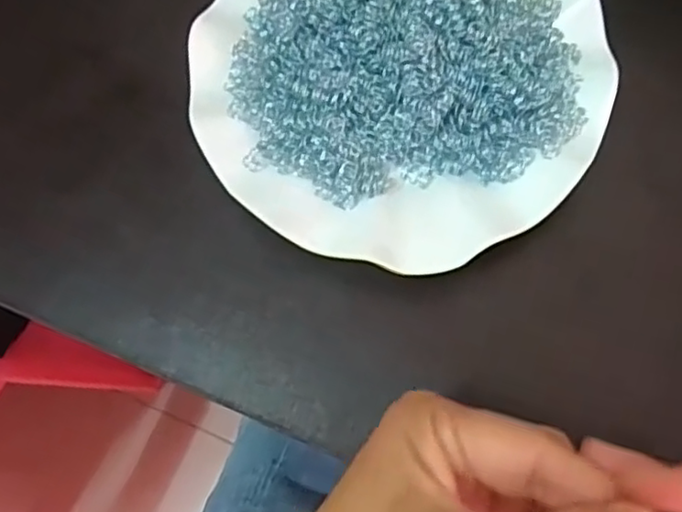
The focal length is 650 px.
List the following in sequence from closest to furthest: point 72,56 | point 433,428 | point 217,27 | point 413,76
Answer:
1. point 433,428
2. point 413,76
3. point 217,27
4. point 72,56

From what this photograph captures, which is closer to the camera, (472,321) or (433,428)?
(433,428)

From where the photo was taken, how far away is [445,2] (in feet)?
0.908

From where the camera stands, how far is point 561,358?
0.281 meters

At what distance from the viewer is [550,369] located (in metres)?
0.281

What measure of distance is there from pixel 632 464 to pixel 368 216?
0.465ft

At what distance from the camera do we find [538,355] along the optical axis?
283 mm

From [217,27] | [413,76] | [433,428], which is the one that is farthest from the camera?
[217,27]

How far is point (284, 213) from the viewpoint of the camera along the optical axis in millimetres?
272

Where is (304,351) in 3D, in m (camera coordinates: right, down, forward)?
(-0.015, 0.041, 0.288)

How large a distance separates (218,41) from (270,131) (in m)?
0.052

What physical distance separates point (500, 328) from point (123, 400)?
82.6cm

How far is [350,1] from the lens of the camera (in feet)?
0.947

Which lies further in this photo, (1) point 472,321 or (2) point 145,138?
(2) point 145,138

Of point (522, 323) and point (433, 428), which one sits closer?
point (433, 428)

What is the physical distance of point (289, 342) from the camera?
289 millimetres

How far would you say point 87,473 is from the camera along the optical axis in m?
0.989

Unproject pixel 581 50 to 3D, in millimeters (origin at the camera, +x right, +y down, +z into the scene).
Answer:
(108, -93, 280)

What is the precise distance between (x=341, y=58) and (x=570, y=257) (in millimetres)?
135

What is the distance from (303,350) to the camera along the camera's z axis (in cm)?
28.8

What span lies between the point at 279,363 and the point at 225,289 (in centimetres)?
4.2

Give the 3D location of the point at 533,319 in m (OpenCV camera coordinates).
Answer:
(0.085, 0.028, 0.285)

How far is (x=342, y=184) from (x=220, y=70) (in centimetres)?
7.9
